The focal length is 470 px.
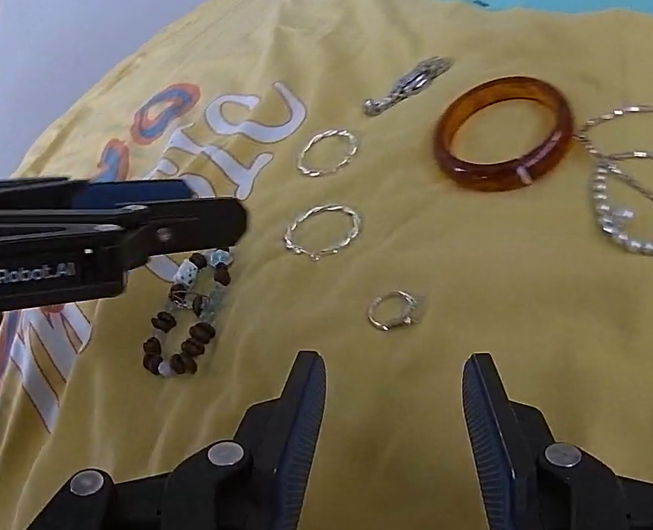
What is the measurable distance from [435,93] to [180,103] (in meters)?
0.248

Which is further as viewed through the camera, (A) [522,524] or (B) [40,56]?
(B) [40,56]

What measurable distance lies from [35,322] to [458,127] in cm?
29.1

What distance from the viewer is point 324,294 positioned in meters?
0.209

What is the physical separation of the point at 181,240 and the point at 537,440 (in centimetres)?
12.7

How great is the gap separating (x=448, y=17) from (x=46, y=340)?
36.6cm

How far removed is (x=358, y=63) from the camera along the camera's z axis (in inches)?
12.90

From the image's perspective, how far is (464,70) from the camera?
26.9 centimetres

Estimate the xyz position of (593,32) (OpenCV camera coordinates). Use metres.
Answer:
(0.162, -0.146, 0.232)

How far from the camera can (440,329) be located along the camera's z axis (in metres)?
0.174

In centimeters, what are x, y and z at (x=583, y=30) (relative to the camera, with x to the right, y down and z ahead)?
(15.8, -14.9, 23.8)

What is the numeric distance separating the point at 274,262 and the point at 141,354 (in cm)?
8.4

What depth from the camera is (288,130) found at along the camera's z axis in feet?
1.005

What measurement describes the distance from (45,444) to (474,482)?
0.215 meters

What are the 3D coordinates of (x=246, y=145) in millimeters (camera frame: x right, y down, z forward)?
(-55, -80, 308)

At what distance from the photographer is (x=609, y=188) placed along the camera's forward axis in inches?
6.88

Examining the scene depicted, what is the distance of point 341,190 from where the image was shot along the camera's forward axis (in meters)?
0.253

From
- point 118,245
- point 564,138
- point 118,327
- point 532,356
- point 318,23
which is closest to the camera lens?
point 118,245

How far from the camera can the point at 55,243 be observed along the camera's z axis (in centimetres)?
10.9

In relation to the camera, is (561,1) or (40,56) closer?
(561,1)

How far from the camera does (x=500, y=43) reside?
269 millimetres

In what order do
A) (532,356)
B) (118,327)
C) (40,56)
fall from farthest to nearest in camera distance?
1. (40,56)
2. (118,327)
3. (532,356)
